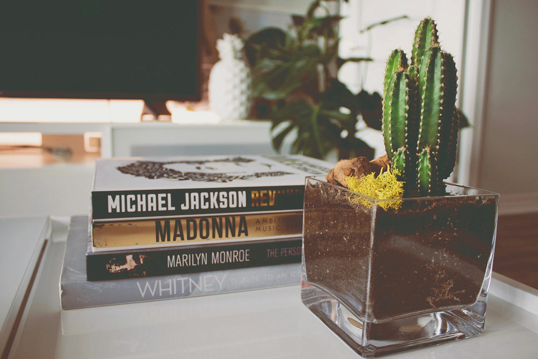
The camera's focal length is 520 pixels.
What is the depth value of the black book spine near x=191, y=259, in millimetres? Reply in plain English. The range from the camera to the black book spine near x=191, y=259 is 424 mm.
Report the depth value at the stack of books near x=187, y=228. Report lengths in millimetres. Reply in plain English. The camera sees the stack of books near x=187, y=228 at a depth of 425 mm.
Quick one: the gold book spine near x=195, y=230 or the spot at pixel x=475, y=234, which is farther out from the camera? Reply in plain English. Of the spot at pixel x=475, y=234 and the gold book spine near x=195, y=230, the camera is farther from the gold book spine near x=195, y=230.
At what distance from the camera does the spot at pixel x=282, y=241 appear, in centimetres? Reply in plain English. From the lens, the spot at pixel x=282, y=241 is about 45.0 cm away.
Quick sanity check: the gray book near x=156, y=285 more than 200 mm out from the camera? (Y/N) Y
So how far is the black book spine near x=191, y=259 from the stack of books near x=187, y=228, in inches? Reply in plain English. In the real scene, the black book spine near x=191, y=259 and the stack of books near x=187, y=228 are separated by 1.0 in, point to point.
